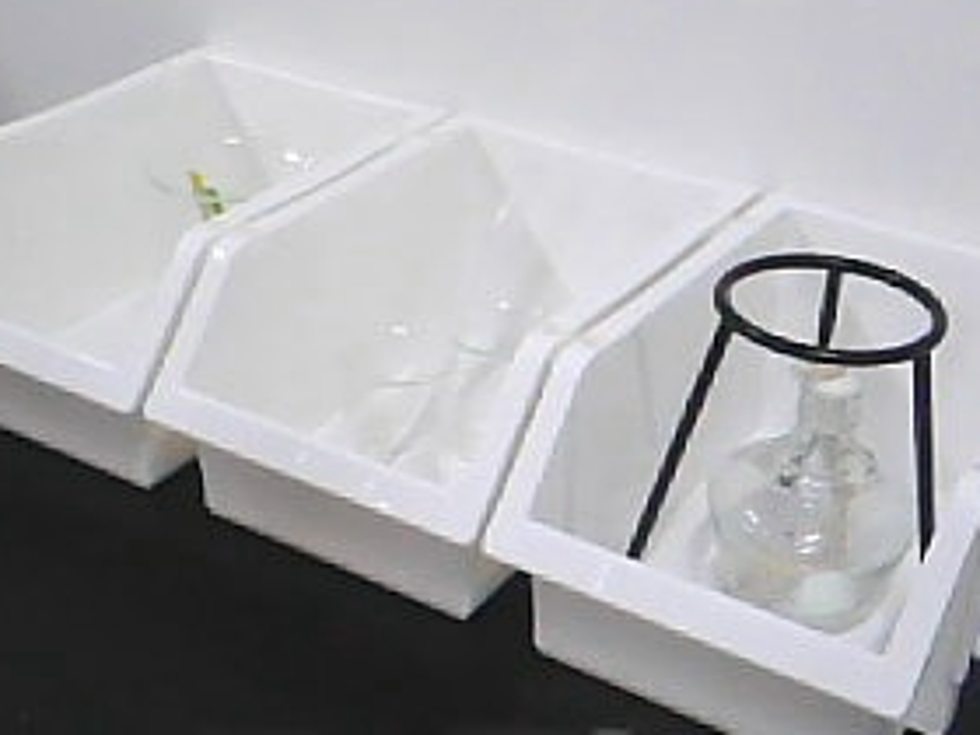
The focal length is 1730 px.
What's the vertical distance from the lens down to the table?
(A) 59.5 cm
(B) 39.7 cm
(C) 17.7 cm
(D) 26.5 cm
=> (B)
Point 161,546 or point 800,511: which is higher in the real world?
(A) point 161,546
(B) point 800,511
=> (B)
